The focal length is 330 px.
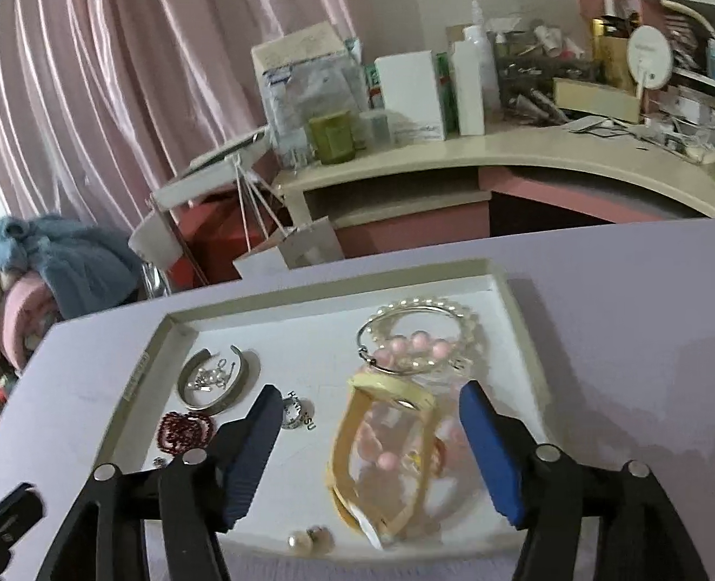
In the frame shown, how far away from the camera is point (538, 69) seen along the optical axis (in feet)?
2.015

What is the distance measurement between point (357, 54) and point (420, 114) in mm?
210

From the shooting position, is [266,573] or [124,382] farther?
[124,382]

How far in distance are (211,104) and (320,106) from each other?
1.354ft

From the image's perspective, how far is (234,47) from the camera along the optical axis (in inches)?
27.65

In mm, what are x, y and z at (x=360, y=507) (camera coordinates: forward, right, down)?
(129, 0, 99)

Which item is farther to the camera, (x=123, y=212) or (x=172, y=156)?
(x=123, y=212)

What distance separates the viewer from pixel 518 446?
7.4 centimetres

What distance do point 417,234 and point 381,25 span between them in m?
0.611

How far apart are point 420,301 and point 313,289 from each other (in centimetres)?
8.4

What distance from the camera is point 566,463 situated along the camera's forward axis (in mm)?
63

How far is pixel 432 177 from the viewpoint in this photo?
2.115 ft

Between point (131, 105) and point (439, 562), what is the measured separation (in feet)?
3.696

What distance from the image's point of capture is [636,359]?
0.515 ft

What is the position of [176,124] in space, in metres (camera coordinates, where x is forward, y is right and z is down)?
(0.805, -0.544, -0.500)

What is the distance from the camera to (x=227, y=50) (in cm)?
70.2

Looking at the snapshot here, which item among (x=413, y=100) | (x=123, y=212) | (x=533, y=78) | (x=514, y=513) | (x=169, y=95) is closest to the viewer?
(x=514, y=513)

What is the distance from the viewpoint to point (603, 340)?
0.177m

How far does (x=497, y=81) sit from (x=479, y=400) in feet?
2.740

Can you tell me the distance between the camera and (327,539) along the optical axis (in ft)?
0.440

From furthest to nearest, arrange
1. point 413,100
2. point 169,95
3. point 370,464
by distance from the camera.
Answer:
1. point 169,95
2. point 413,100
3. point 370,464

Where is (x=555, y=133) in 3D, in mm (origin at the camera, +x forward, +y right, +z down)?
(540, 400, -327)

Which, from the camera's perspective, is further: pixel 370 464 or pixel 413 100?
pixel 413 100
